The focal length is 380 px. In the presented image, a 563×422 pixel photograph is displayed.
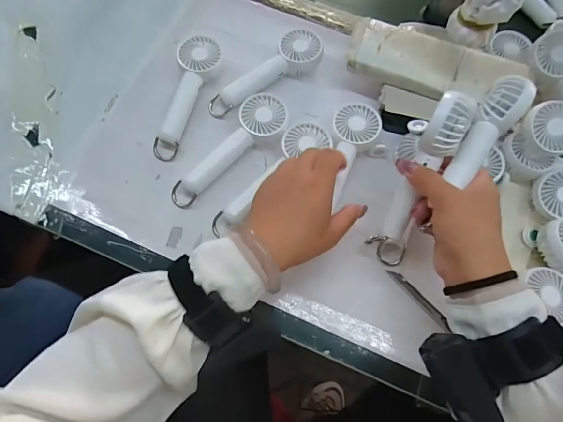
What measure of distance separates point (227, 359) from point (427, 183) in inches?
14.57

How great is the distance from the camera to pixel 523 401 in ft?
0.864

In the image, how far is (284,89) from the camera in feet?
1.576

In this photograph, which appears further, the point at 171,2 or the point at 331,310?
the point at 171,2

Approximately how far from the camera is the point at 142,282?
30.4 cm

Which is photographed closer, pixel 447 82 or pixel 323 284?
pixel 323 284

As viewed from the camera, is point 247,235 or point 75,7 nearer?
point 247,235

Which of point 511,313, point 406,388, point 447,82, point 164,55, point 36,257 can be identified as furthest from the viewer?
point 36,257

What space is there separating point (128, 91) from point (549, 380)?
51.0cm

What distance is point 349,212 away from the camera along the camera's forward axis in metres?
0.362

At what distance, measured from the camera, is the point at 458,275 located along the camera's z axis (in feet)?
0.986

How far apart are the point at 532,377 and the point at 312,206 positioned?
197 mm

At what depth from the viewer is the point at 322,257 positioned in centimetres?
39.8

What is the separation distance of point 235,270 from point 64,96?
0.350 metres

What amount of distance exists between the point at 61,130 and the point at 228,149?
0.210 metres

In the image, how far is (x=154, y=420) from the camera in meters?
0.333

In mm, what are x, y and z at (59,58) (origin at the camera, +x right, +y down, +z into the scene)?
(-289, -199, 489)

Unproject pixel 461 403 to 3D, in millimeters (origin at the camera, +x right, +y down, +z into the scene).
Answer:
(129, 138, 268)

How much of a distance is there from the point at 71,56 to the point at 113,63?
5.8 centimetres

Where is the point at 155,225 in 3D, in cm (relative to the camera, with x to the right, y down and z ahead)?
(-13.8, 1.6, 40.9)

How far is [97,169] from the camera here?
0.432m

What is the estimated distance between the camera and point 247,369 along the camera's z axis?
0.541 m

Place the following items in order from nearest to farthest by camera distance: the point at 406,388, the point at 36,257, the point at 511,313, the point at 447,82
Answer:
the point at 511,313 → the point at 406,388 → the point at 447,82 → the point at 36,257
